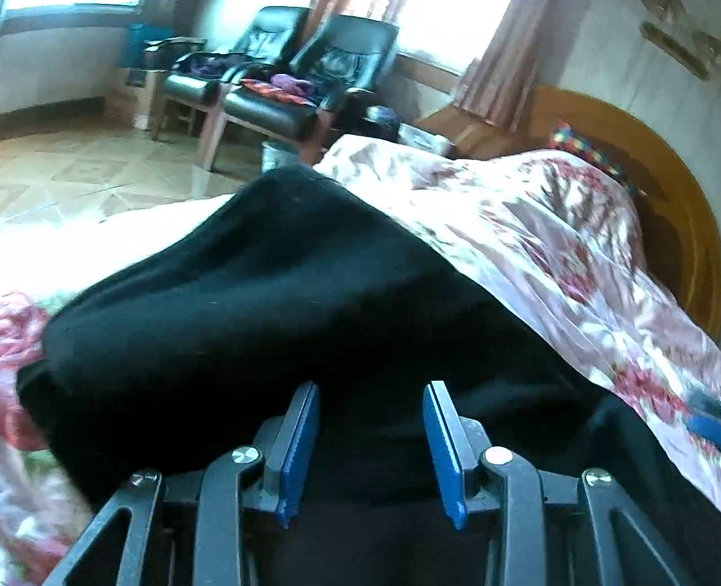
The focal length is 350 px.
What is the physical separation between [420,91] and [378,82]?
23.9 centimetres

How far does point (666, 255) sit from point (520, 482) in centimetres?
198.5

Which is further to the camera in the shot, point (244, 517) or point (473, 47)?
point (473, 47)

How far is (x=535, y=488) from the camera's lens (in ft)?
0.196

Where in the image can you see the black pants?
(289,299)

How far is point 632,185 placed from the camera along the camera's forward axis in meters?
1.208

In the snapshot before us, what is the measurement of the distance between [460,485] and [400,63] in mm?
2087

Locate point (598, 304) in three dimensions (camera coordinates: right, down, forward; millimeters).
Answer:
(417, 18, 502)

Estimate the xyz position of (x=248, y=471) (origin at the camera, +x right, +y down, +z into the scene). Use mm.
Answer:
(-26, 41, 69)

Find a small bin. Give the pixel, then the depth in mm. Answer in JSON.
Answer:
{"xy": [278, 156], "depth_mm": 1593}

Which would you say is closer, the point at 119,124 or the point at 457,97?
the point at 457,97

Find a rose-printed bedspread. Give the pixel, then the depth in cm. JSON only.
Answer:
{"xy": [564, 243], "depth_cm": 55.1}

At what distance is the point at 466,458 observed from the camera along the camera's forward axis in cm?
7.3

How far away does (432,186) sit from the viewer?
1.802 ft

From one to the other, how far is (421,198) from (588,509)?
16.39 inches

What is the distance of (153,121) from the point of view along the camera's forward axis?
73.11 inches

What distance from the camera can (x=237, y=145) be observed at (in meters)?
1.983

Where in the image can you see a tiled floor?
(42, 175)

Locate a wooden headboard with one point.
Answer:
(687, 198)

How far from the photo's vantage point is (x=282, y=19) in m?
1.695

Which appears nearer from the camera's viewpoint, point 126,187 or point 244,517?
point 244,517

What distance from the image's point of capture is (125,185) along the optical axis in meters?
1.311
